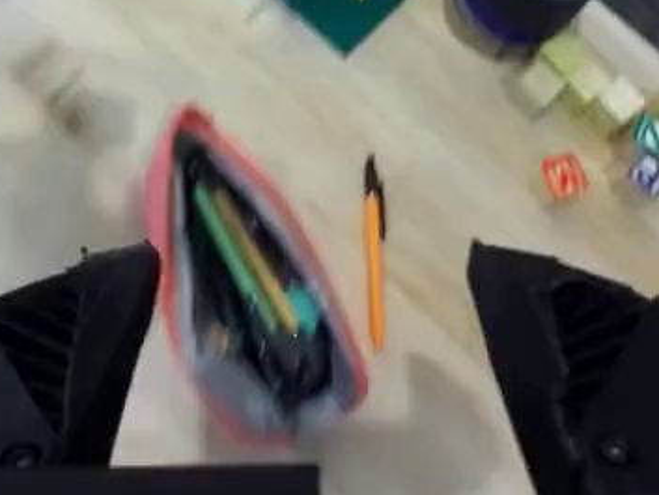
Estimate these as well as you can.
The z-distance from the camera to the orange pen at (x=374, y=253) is 51.9 cm.
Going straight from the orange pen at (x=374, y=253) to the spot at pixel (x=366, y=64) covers 16.2 cm.
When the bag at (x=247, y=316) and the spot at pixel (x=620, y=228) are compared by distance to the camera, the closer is the bag at (x=247, y=316).
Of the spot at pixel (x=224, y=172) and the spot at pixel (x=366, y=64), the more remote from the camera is the spot at pixel (x=366, y=64).
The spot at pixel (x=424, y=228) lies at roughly 53.6 cm from the camera.
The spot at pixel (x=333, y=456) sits 49.3 cm from the camera.
